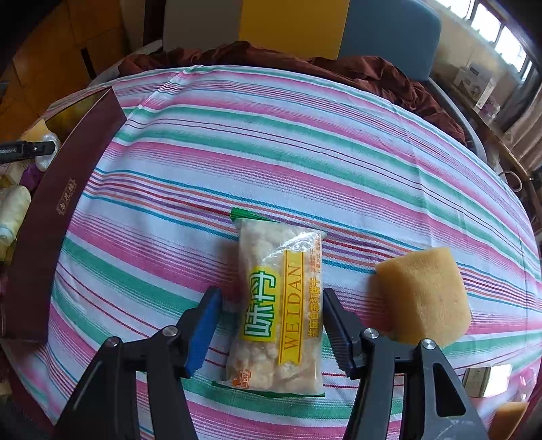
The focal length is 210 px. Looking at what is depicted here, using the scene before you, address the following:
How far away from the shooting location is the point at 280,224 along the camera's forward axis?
0.116m

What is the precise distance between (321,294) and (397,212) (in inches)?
4.32

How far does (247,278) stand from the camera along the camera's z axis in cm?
10.1

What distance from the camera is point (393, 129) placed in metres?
0.206

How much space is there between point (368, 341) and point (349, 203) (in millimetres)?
110

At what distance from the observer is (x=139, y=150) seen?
0.161 m

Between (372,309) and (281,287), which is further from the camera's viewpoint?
(372,309)

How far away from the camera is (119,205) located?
0.135 m

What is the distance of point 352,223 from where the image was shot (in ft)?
0.475

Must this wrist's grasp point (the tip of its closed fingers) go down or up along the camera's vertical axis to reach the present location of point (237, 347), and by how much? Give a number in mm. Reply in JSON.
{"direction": "down", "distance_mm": 18}

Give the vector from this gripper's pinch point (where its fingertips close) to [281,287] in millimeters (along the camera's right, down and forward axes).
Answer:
(4, -12, -31)

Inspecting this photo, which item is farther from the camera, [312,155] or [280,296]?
[312,155]

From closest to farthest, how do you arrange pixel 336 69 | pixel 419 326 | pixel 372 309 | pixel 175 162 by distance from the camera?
pixel 419 326 → pixel 372 309 → pixel 175 162 → pixel 336 69

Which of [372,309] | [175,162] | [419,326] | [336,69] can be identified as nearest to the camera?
[419,326]

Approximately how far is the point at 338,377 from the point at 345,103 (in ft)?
0.945

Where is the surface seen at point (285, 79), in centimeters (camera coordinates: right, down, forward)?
(2.3, -22.2, 23.2)

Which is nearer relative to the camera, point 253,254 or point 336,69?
point 253,254

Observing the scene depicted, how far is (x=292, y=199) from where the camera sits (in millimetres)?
149

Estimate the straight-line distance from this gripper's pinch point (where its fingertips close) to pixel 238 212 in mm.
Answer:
57

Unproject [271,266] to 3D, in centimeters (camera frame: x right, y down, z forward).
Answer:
(0.1, 1.5, 10.3)

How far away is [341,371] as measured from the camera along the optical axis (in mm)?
102

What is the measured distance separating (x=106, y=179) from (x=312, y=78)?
0.998ft

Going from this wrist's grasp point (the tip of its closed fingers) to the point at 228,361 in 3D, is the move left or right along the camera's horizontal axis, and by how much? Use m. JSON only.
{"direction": "left", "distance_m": 0.023}

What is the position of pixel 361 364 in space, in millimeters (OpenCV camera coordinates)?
(33, 46, 60)

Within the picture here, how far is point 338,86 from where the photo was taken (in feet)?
0.784

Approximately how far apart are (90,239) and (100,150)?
10.8cm

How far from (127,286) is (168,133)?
0.484 ft
